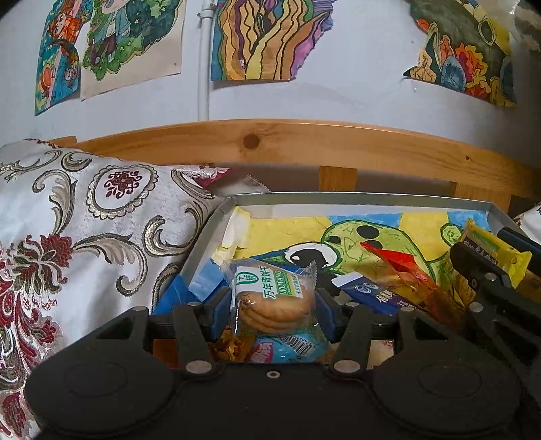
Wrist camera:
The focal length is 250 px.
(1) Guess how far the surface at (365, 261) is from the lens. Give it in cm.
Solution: 23.0 centimeters
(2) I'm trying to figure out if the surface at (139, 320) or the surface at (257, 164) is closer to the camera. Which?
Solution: the surface at (139, 320)
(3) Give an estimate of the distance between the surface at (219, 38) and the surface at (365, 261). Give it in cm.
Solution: 37.4 centimeters
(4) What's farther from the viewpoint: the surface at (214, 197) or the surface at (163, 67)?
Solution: the surface at (163, 67)
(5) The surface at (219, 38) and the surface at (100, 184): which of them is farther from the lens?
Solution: the surface at (219, 38)
